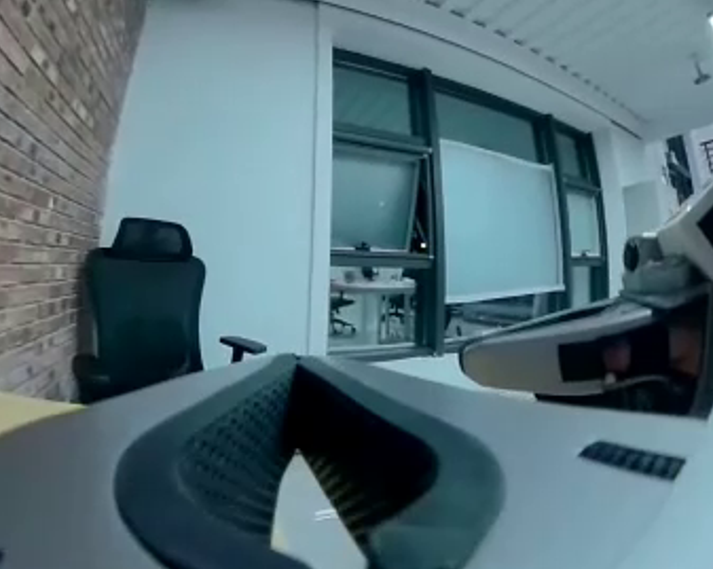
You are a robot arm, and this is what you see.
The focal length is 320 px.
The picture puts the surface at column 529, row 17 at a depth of one hundred eighty-nine centimetres.
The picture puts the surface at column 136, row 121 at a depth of one hundred sixteen centimetres.
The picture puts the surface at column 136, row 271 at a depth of one hundred ten centimetres.
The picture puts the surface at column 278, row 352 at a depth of one hundred fifty-seven centimetres.
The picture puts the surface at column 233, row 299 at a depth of one hundred forty-six centimetres.
